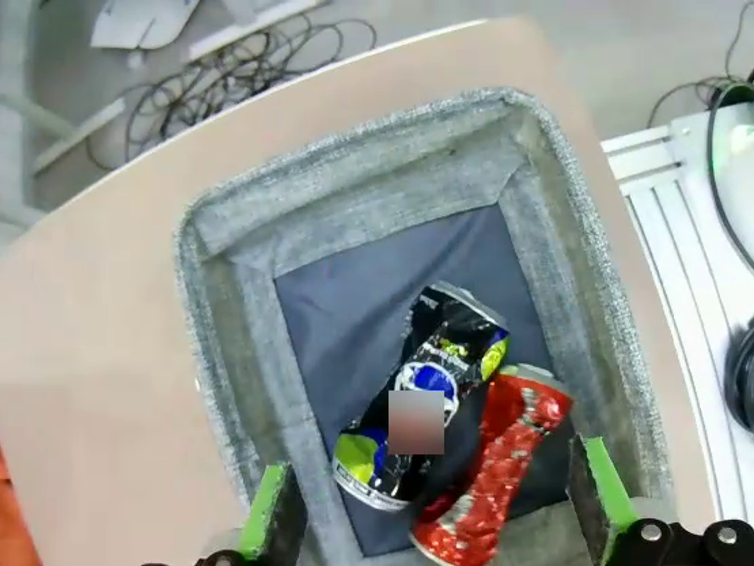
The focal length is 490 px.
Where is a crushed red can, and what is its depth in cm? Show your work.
Location: (501, 464)
Edges: (441, 563), (545, 370)
Apparent span = √((545 − 441)² + (563 − 370)²) = 219 px
Physical span ≈ 12.5 cm
Distance = focal length × physical span / apparent span = 490 × 12.5 / 219 = 28.0 cm
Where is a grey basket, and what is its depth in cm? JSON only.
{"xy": [224, 342], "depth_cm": 27.9}
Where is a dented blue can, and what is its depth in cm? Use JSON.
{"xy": [427, 400], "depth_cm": 27.2}
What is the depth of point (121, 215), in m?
0.350
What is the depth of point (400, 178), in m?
0.295
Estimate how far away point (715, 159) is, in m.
0.420
